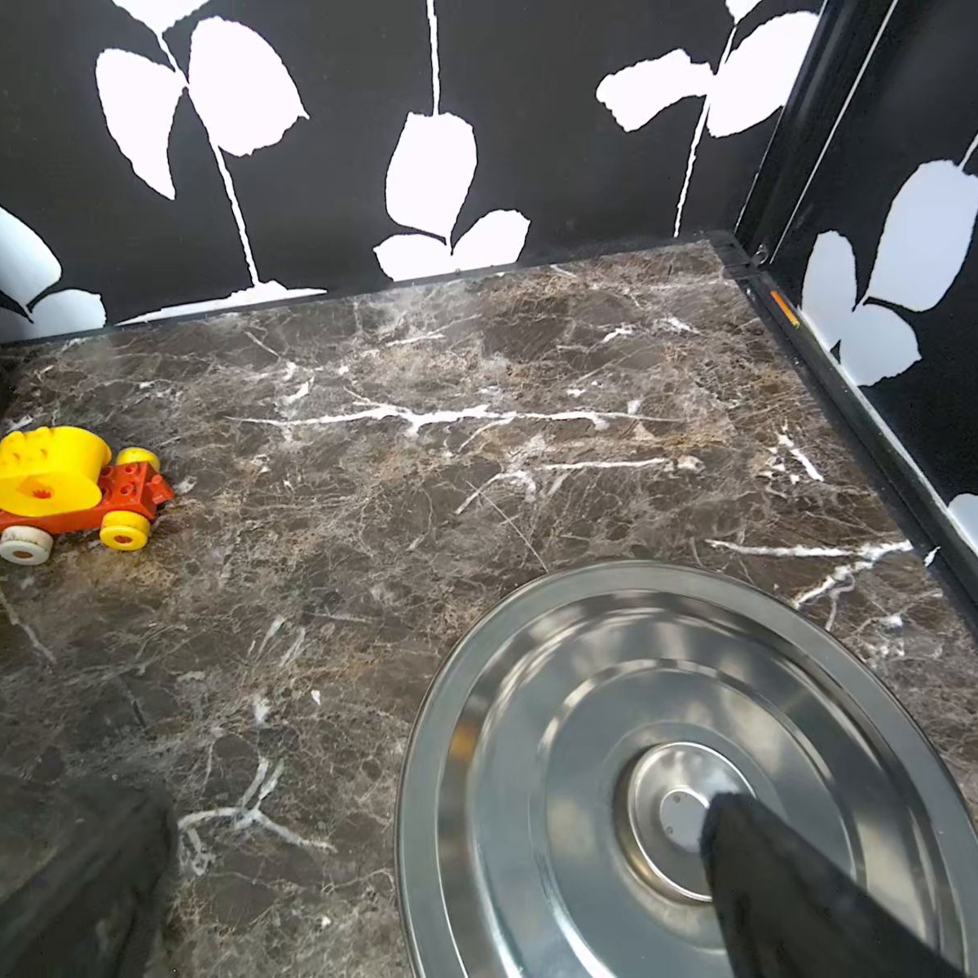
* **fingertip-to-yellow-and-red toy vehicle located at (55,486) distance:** 324 millimetres
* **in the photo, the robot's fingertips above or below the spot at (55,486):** below
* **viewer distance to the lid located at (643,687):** 278 millimetres
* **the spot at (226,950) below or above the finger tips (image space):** below
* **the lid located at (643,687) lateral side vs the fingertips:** right
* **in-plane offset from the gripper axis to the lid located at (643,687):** 106 millimetres right / 115 millimetres down
